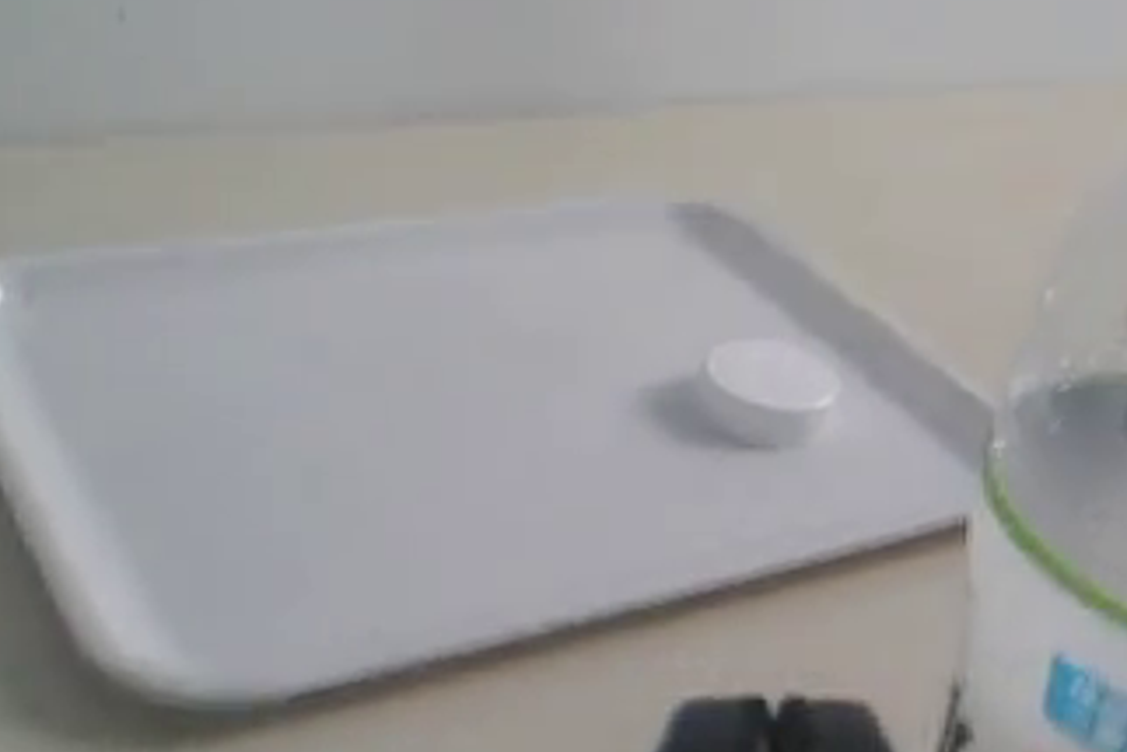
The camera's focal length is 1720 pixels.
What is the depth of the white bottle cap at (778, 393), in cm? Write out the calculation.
Real size ≈ 4.2 cm
Edges: (698, 393), (838, 393)
Size in pixels = 838 − 698 = 140 px
Depth = focal length × real size / size in pixels = 1720 × 4.2 / 140 = 51.6 cm
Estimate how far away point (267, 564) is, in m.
0.417
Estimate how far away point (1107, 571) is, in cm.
19.8
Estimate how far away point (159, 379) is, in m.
0.478
